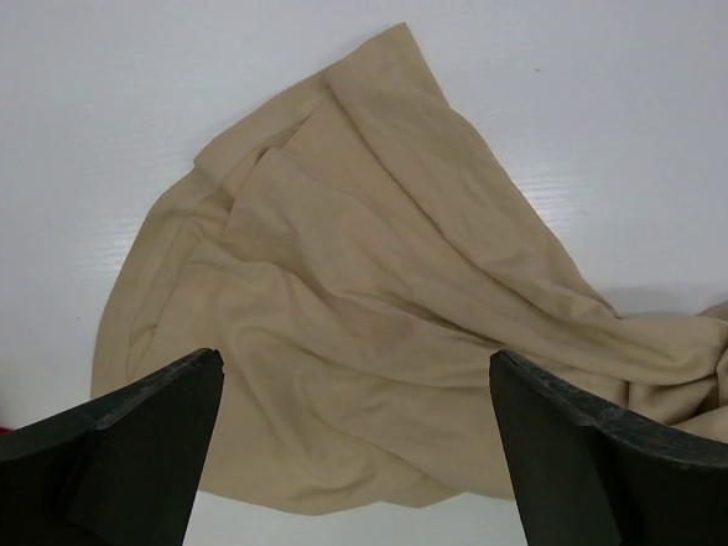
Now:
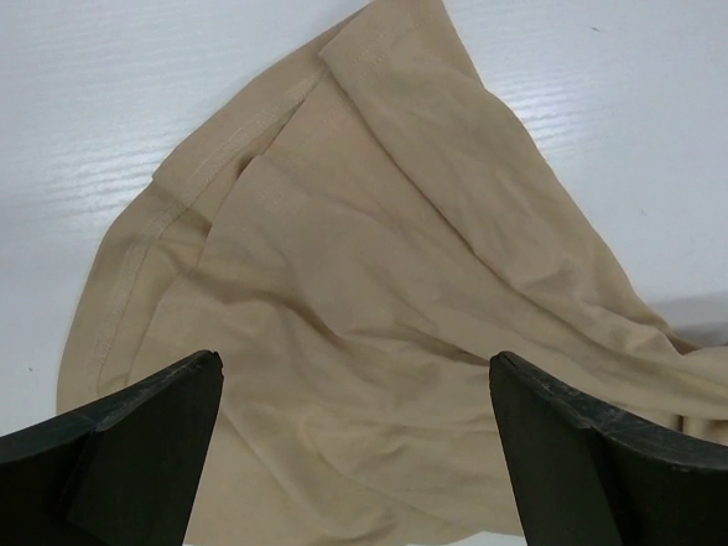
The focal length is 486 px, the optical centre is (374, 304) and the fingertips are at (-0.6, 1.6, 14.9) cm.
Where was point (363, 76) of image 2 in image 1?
[356, 93]
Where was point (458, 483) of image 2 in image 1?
[430, 436]
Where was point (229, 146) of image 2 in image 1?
[253, 140]
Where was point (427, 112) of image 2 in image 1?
[405, 123]
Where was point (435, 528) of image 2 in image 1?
[410, 480]
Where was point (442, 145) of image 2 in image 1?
[417, 149]
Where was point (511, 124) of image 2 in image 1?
[472, 135]
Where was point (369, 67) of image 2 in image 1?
[361, 87]
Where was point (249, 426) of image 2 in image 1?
[253, 371]
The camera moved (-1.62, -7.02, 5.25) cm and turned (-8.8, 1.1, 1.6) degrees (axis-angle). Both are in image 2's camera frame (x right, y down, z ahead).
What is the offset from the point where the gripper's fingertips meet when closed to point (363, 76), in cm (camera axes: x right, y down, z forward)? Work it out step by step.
Same point in image 1: (356, 93)
Lens distortion: small
Without the rotation = (356, 93) rotated by (8.8, -1.1, -1.6) degrees = (337, -2)
Shift in y = -2 - 76 = -78 px
Pixels from centre = -2 - 304 = -306 px
Depth = (focal length * move down - pixels from centre * move ahead) / shift = (486 * (-7.02) - (-306) * 5.25) / (-78) = (-3411.72 - (-1606.5)) / (-78) = -1805.22 / (-78) = 23.1 cm
Right of the camera = (x - centre x) * depth / focal length = (363 - 374) * 23.1 / 486 = -0.5 cm
Down from the camera = (y - centre y) * depth / focal length = (76 - 304) * 23.1 / 486 = -10.8 cm
From the fingertips = (right, down, depth) - fingertips = (-0.5, -10.8, 23.1) - (-0.6, 1.6, 14.9) = (0.1, -12.4, 8.2) cm
Between the fingers? no
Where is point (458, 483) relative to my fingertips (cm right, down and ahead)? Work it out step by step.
Same point in image 1: (430, 436)
Lens distortion: small
Without the rotation = (430, 436) rotated by (8.8, -1.1, -1.6) degrees = (422, 357)
Shift in y = 357 - 483 = -126 px
Pixels from centre = 357 - 304 = 53 px
Depth = (focal length * move down - pixels from centre * move ahead) / shift = (486 * (-7.02) - 53 * 5.25) / (-126) = (-3411.72 - 278.25) / (-126) = -3689.97 / (-126) = 29.3 cm
Right of the camera = (x - centre x) * depth / focal length = (458 - 374) * 29.3 / 486 = 5.1 cm
Down from the camera = (y - centre y) * depth / focal length = (483 - 304) * 29.3 / 486 = 10.8 cm
From the fingertips = (right, down, depth) - fingertips = (5.1, 10.8, 29.3) - (-0.6, 1.6, 14.9) = (5.7, 9.2, 14.4) cm
Between the fingers? no
